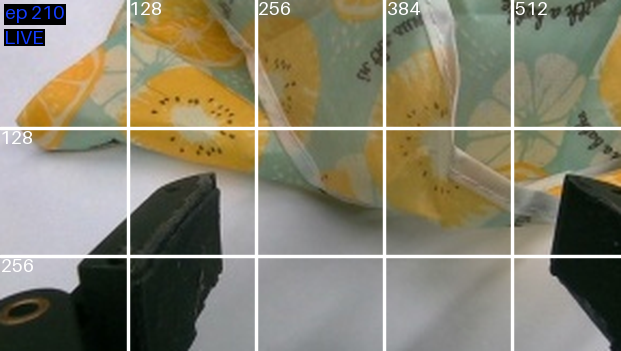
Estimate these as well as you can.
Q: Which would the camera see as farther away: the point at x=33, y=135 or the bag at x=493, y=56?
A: The point at x=33, y=135.
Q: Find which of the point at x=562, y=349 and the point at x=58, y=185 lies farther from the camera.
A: The point at x=58, y=185.
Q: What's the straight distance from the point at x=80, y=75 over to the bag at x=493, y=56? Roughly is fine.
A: 134 millimeters.
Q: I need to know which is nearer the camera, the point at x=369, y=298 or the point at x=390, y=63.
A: The point at x=390, y=63.
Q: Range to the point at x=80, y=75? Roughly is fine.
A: 164 millimeters.
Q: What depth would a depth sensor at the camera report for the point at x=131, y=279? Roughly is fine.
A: 66 millimeters.
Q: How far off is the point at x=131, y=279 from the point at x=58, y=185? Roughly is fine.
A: 112 millimeters.
